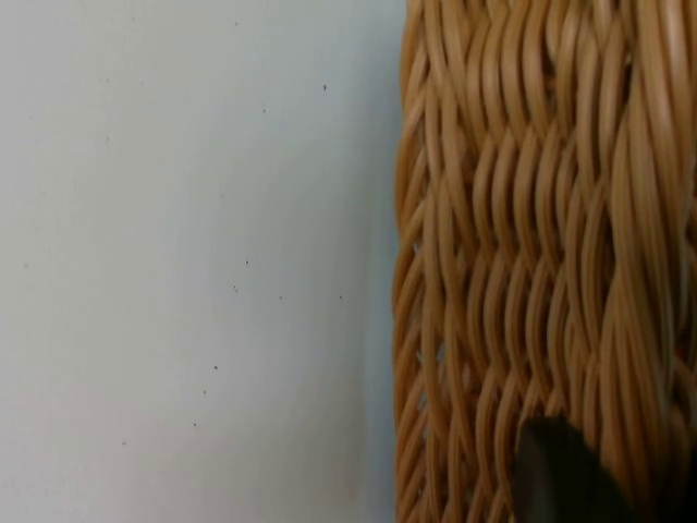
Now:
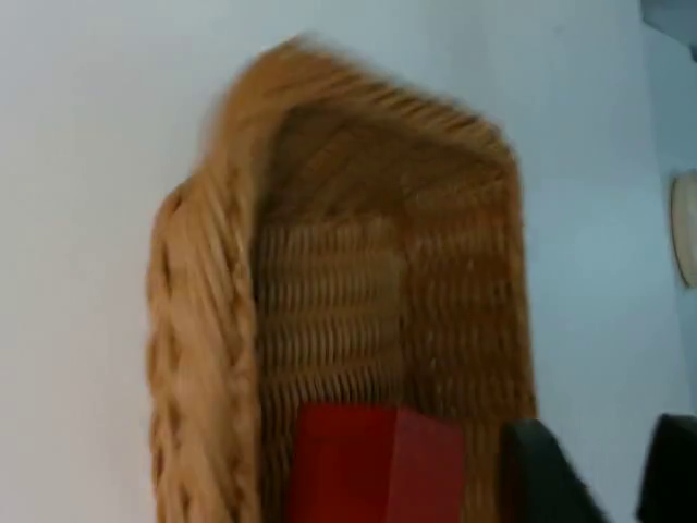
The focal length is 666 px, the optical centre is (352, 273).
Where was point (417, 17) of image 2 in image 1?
out of view
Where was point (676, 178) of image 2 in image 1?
out of view
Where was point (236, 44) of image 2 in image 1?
out of view
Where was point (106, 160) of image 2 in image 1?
out of view
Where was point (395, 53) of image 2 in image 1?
out of view
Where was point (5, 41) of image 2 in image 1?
out of view
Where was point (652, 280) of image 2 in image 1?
out of view
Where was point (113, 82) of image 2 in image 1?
out of view
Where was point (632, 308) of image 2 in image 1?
out of view
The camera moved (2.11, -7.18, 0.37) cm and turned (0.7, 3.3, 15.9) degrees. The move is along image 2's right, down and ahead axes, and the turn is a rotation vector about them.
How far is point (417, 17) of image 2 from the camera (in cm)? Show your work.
Same point in image 1: out of view, so can't triangulate
Depth by eye ≈ 38.7 cm
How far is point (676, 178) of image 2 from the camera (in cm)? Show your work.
Same point in image 1: out of view, so can't triangulate
Depth by eye ≈ 77.5 cm
